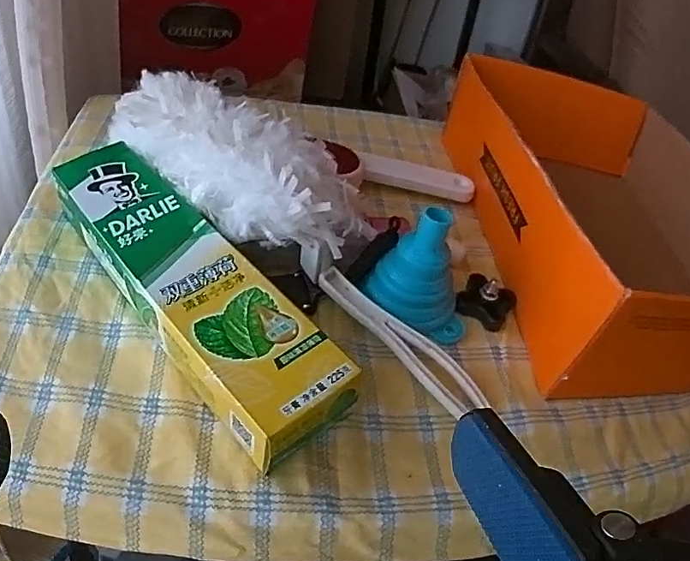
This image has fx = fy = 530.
Find the depth of the surface at 118,396. In millimeters, please. Roughly is fine.
Answer: Roughly 248 mm
Along the viewing direction, how far away is the surface at 383,158, in millimeters? Roughly is fine.
Answer: Roughly 420 mm
Let me know the depth of the surface at 75,318. In millimeters, please. Roughly is fine.
Answer: Roughly 276 mm
